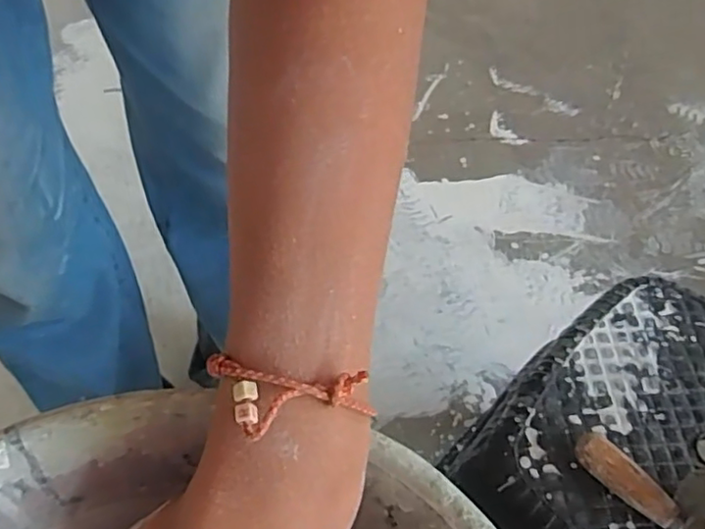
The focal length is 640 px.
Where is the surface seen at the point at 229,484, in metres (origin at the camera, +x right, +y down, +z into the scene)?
(-0.039, 0.070, 0.198)

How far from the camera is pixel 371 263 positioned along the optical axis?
23.1 centimetres

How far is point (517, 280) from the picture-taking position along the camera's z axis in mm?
1106

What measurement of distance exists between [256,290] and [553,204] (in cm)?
107.3

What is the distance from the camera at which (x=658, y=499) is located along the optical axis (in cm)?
41.0

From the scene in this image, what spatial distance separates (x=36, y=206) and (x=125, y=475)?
0.353 metres

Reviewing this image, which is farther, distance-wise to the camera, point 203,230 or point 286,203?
point 203,230

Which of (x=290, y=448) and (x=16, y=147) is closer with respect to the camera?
(x=290, y=448)

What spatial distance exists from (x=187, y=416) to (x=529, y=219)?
1.028 metres

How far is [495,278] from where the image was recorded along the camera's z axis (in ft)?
3.674

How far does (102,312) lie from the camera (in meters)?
0.683

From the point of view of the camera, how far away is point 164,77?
541 millimetres

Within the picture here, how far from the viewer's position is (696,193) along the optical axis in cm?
123.3

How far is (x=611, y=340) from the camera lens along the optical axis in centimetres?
50.7

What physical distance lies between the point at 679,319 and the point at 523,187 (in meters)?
0.727

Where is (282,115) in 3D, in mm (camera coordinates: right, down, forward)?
(-24, -51, 230)

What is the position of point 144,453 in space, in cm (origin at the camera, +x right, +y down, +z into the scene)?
(-8.7, 8.0, 26.2)

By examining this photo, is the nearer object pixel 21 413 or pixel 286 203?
pixel 286 203

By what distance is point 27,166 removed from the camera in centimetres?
52.5

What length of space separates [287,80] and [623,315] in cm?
39.2

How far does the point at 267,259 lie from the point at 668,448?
0.374 m

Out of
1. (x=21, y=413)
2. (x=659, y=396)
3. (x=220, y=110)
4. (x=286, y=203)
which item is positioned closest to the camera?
(x=286, y=203)

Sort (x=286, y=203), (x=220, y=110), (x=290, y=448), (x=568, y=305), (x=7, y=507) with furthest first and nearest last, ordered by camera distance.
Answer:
(x=568, y=305)
(x=220, y=110)
(x=7, y=507)
(x=286, y=203)
(x=290, y=448)
